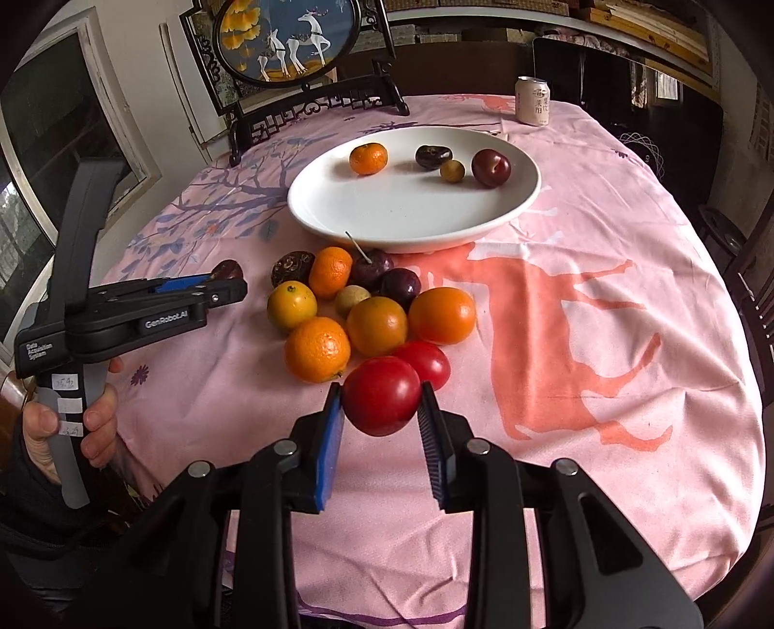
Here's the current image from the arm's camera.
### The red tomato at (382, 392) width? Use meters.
0.031 m, roughly.

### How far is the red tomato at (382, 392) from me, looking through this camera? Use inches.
It's roughly 4.0 in from the lens.

